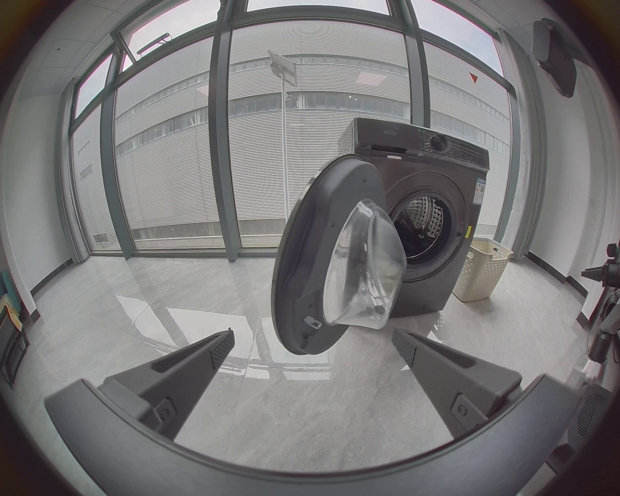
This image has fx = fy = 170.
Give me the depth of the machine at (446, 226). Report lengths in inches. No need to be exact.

23 inches

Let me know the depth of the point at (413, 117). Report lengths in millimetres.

962 millimetres

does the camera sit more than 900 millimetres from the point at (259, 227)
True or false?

true

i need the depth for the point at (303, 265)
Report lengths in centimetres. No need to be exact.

22 centimetres

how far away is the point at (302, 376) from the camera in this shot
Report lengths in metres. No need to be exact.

0.54 metres

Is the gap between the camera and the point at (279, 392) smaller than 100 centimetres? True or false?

true

